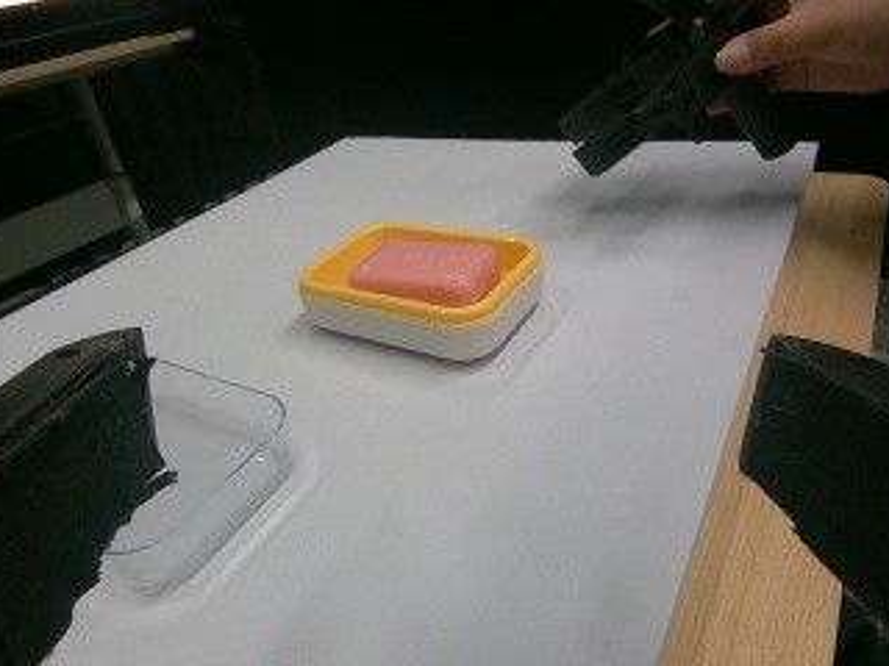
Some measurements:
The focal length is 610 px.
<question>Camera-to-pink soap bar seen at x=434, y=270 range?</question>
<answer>33.0 cm.</answer>
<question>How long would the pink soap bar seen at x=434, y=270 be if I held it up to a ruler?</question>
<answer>It's 8.2 cm long.</answer>
